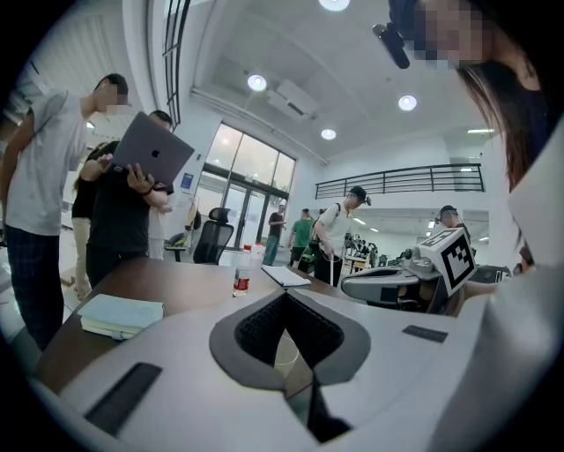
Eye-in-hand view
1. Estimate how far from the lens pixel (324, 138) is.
The depth is 4.40 metres.
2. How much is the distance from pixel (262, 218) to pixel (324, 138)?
3.84 metres
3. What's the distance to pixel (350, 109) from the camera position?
The camera is 3.28 metres from pixel (350, 109).
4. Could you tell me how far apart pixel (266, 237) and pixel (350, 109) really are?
Around 5.36 metres, point to point.
